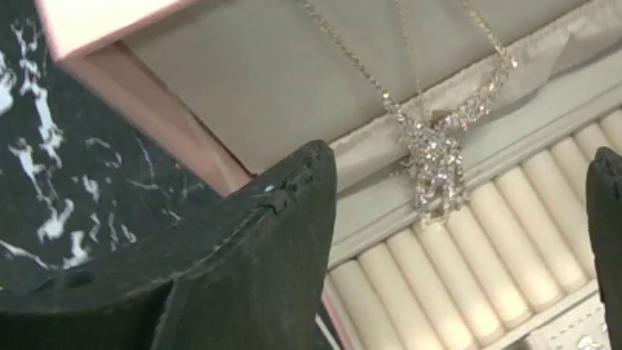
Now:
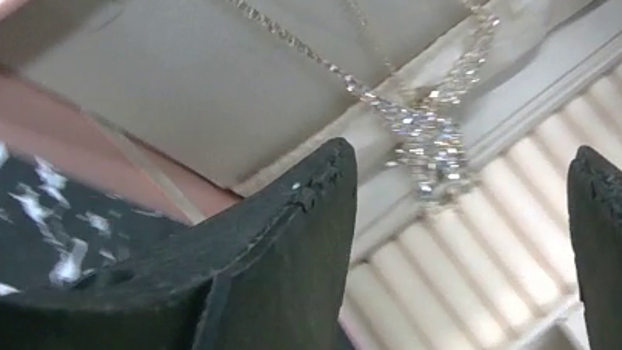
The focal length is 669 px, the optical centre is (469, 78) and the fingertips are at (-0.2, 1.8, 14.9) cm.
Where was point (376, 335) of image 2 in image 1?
[357, 328]
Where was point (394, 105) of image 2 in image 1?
[414, 123]
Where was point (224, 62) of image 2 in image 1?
[289, 65]
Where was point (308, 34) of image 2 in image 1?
[364, 53]
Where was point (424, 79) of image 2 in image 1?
[442, 103]
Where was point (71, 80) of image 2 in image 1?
[169, 63]
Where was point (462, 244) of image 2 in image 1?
[445, 255]
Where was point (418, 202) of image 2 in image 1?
[414, 212]
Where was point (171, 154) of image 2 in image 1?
[219, 136]
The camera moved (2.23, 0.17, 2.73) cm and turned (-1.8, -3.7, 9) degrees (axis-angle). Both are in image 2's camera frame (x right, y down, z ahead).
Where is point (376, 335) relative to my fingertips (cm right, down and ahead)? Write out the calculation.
Match in image 1: (357, 328)
Lens distortion: small
Without the rotation = (357, 328) rotated by (1.8, 3.7, -9) degrees = (440, 314)
Disparity in x = 440 − 376 = 64 px
Pixels from centre = 440 − 469 = -29 px
Depth = (focal length × move right − pixels from centre × move ahead) ÷ disparity = (669 × 2.23 − (-29) × 2.73) ÷ 64 = (1491.87 − (-79.17)) ÷ 64 = 1571.04 ÷ 64 = 24.5 cm
Right of the camera = (x − centre x) × depth ÷ focal length = (376 − 469) × 24.5 ÷ 669 = -3.4 cm
Down from the camera = (y − centre y) × depth ÷ focal length = (335 − 78) × 24.5 ÷ 669 = 9.4 cm
Offset = (right, down, depth) − fingertips = (-3.4, 9.4, 24.5) − (-0.2, 1.8, 14.9) = (-3.2, 7.6, 9.6) cm
Would closing now pinch that exact spot? no
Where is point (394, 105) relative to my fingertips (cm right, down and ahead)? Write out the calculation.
Match in image 1: (414, 123)
Lens distortion: small
Without the rotation = (414, 123) rotated by (1.8, 3.7, -9) degrees = (463, 107)
Disparity in x = 463 − 394 = 69 px
Pixels from centre = 463 − 469 = -6 px
Depth = (focal length × move right − pixels from centre × move ahead) ÷ disparity = (669 × 2.23 − (-6) × 2.73) ÷ 69 = (1491.87 − (-16.38)) ÷ 69 = 1508.25 ÷ 69 = 21.9 cm
Right of the camera = (x − centre x) × depth ÷ focal length = (394 − 469) × 21.9 ÷ 669 = -2.5 cm
Down from the camera = (y − centre y) × depth ÷ focal length = (105 − 78) × 21.9 ÷ 669 = 0.9 cm
Offset = (right, down, depth) − fingertips = (-2.5, 0.9, 21.9) − (-0.2, 1.8, 14.9) = (-2.3, -0.9, 7.0) cm
Would closing now pinch that exact spot? no
